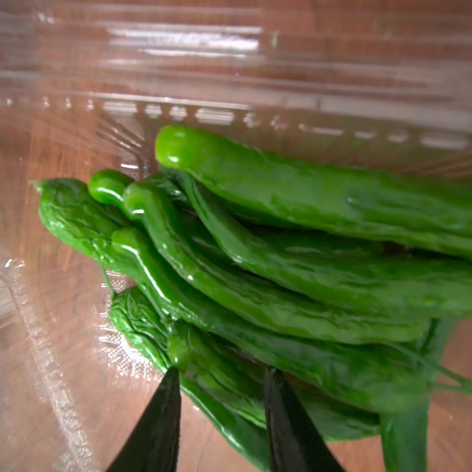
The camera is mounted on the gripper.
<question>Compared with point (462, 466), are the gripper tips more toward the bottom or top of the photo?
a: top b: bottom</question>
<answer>a</answer>
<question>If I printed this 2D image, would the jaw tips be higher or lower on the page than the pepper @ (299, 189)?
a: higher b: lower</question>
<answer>b</answer>
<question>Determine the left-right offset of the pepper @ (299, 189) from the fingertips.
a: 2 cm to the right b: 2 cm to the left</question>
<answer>a</answer>
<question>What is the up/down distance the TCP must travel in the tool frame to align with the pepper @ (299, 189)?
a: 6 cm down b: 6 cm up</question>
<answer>b</answer>
